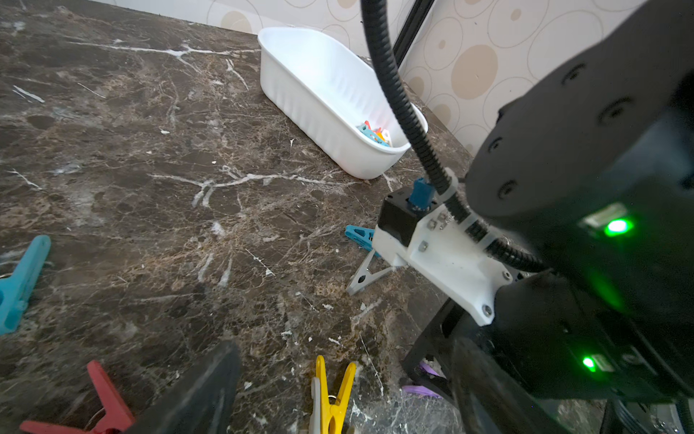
Q1. Is moving up or moving down in the wrist cam view what aims the gripper at the yellow clothespin seen at <333, 413>?
A1. Down

Q2. How far forward, along the gripper's axis, is the blue clothespin seen at <360, 234> from the tips of the jaws, in cm?
A2. Approximately 17.7 centimeters

Q3. how about the white storage box seen at <316, 95>, up or down from the gripper axis in the gripper cam?
A3. Up

Q4. Is the yellow clothespin seen at <333, 413> left or right of the gripper, and by how much, in cm?
A4. 0.7 centimeters to the left

Q5. how much to nudge the hand left or right for the blue clothespin seen at <360, 234>
In cm, please.
A5. 1.8 centimeters to the right

Q6. What lateral offset separates the white storage box seen at <316, 95> from the gripper's fingertips, in cm?
A6. 3.1 centimeters to the left

